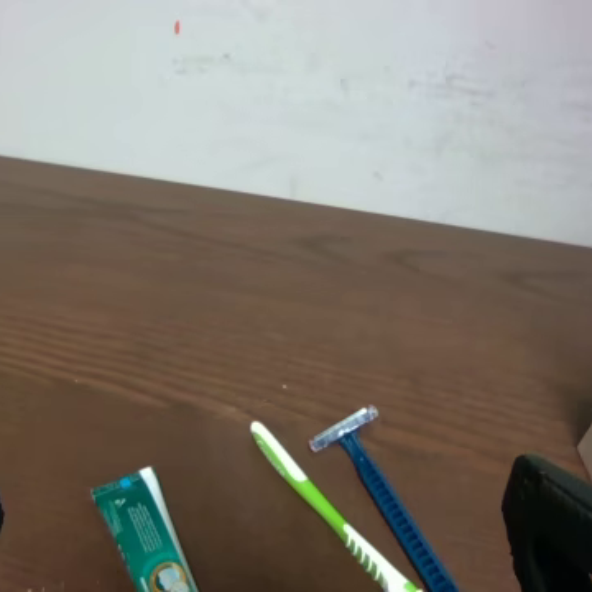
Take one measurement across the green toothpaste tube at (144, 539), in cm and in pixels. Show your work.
Physical size ≈ 2.7 cm
Edge pixels: (118, 550), (174, 528)
Apparent size = √((174 − 118)² + (550 − 528)²) = 60 px
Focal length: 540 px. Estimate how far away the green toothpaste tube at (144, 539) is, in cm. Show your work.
Distance = focal length × physical size ÷ apparent size = 540 × 2.7 ÷ 60 = 24.3 cm
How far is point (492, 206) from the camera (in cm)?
57.4
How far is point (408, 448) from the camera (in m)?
0.321
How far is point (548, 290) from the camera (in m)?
0.493
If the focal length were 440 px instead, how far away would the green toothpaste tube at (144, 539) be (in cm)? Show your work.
Distance = focal length × physical size ÷ apparent size = 440 × 2.7 ÷ 60 = 19.8 cm
